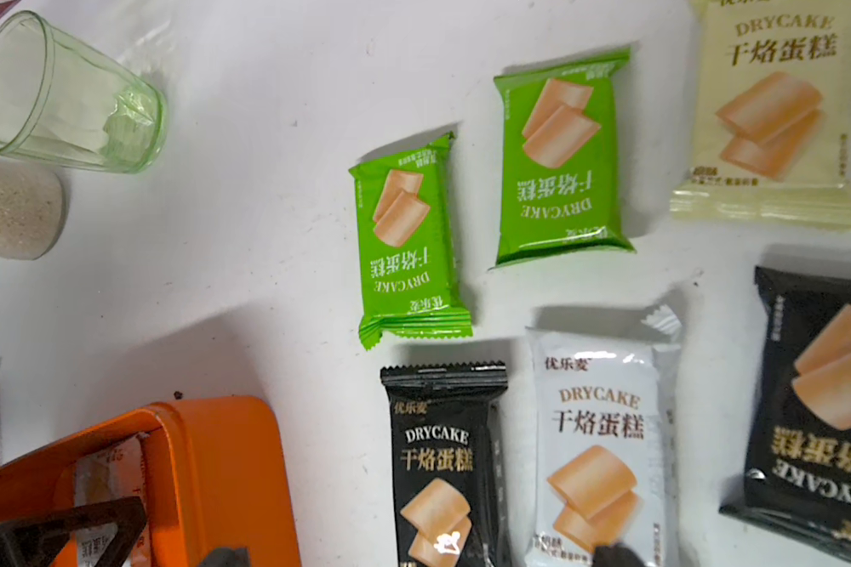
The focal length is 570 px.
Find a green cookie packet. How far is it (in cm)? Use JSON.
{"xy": [408, 259], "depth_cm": 24.3}
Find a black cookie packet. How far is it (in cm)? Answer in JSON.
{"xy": [840, 475], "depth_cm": 16.3}
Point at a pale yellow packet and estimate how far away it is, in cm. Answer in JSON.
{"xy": [778, 11], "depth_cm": 18.9}
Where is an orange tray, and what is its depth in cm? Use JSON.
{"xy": [216, 468], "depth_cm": 24.3}
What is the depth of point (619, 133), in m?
0.222
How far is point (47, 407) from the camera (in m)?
0.372
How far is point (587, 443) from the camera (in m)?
0.197
